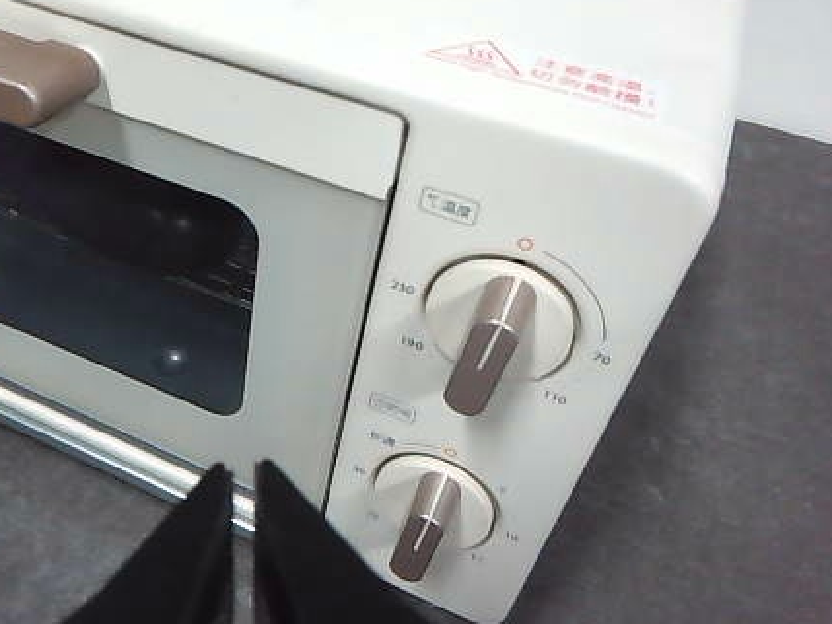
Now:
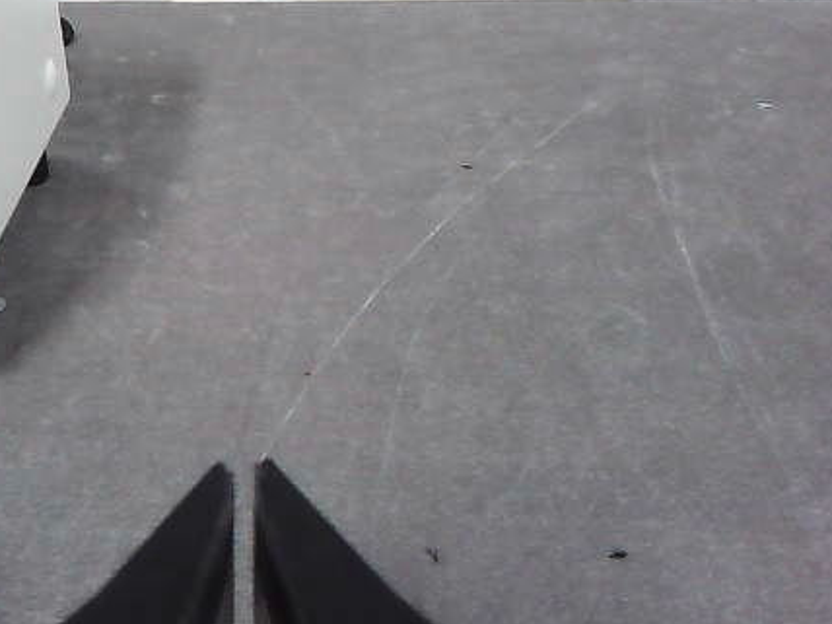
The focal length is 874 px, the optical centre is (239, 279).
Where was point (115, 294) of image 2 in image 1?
[627, 560]
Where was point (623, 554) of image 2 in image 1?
out of view
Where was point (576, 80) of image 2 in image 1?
out of view
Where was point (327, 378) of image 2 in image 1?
out of view
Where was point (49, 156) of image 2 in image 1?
hidden
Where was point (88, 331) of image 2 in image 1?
[600, 607]
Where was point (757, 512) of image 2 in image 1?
out of view
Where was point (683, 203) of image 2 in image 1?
out of view
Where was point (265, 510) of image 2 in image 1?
on the gripper
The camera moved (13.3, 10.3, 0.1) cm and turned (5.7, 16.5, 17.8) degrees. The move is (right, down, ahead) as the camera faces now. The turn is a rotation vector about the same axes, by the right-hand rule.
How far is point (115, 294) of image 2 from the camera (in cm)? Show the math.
Match in image 1: (627, 560)
Lens distortion: small
With the camera's turn undone = (627, 560) rotated by (-5.7, -16.5, -17.8) degrees = (437, 539)
Disparity in x = 437 - 115 = 322 px
Pixels from centre = 437 - 239 = 198 px
Depth = (focal length * move right - pixels from centre * move ahead) / disparity = (874 * 13.3 - 198 * 0.1) / 322 = (11624.2 - 19.8) / 322 = 11604.4 / 322 = 36.0 cm
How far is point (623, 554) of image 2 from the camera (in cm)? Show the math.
Match in image 1: out of view, so can't triangulate
Depth ~ 25.4 cm
